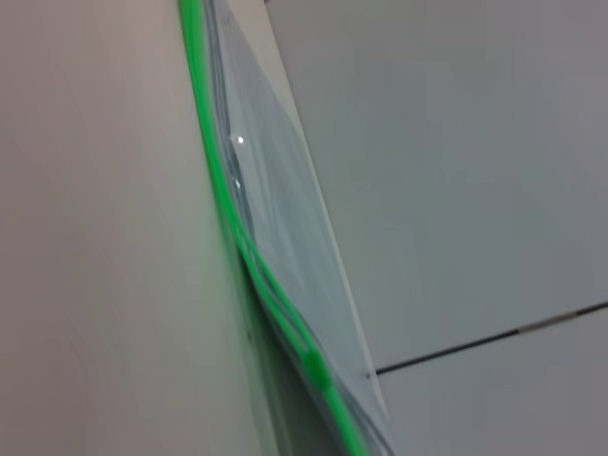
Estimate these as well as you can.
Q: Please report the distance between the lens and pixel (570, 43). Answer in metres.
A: 0.500m.
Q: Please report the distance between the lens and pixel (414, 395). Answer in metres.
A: 0.436m.
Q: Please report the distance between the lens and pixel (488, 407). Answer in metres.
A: 0.421m.
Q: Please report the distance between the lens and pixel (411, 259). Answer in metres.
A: 0.468m.
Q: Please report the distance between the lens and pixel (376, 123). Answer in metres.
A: 0.518m.
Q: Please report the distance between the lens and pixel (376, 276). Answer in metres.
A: 0.470m.
